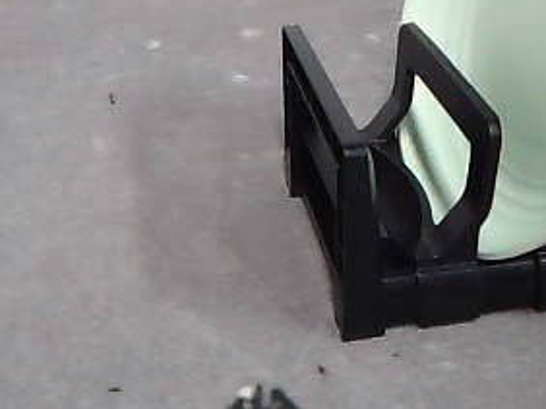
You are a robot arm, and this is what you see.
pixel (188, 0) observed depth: 0.64 m
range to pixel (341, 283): 0.31 m
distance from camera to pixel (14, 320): 0.34 m
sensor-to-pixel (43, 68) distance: 0.55 m
